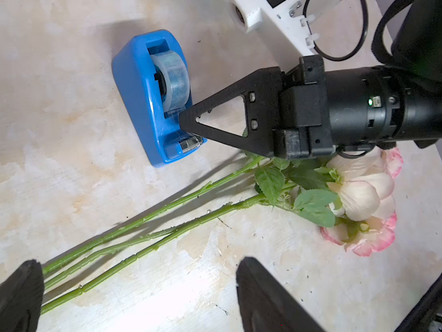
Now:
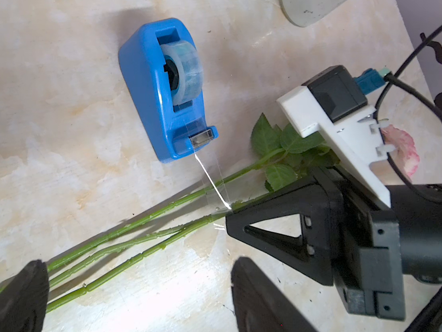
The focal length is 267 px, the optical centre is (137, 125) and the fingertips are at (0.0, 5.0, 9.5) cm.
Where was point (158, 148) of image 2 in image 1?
[150, 153]
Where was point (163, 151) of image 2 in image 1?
[155, 156]
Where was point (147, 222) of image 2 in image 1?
[141, 225]
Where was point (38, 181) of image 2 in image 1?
[35, 186]
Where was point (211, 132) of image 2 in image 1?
[200, 137]
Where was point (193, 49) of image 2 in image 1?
[181, 59]
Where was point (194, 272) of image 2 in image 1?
[187, 273]
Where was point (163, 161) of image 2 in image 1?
[155, 165]
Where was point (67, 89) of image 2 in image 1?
[62, 97]
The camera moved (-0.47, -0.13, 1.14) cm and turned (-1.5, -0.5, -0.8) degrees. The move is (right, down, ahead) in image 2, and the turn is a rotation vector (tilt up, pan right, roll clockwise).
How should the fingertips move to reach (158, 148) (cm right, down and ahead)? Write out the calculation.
In image 1: (150, 153)
Lens distortion: small
Corrected for the turn = (150, 153) rotated by (1.5, 0.5, 0.8) degrees = (152, 146)
Shift in x = 152 - 158 = -6 px, too small to triangulate
Depth by eye: about 25.3 cm
Right of the camera: about 2.0 cm
Down from the camera: about 2.0 cm
Offset = (right, down, depth) - fingertips = (2.0, 2.0, 25.3) - (0.0, 5.0, 9.5) = (2.0, -3.0, 15.8) cm
Would the fingertips close on that exact spot? no
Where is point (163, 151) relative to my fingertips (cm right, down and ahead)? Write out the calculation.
In image 1: (155, 156)
Lens distortion: small
Corrected for the turn = (155, 156) rotated by (1.5, 0.5, 0.8) degrees = (157, 149)
Shift in x = 157 - 163 = -6 px, too small to triangulate
Depth by eye: about 24.9 cm
Right of the camera = (x - centre x) * depth / focal length = (163 - 137) * 24.9 / 267 = 2.4 cm
Down from the camera = (y - centre y) * depth / focal length = (151 - 125) * 24.9 / 267 = 2.4 cm
Offset = (right, down, depth) - fingertips = (2.4, 2.4, 24.9) - (0.0, 5.0, 9.5) = (2.4, -2.6, 15.4) cm
Would the fingertips close on that exact spot? no
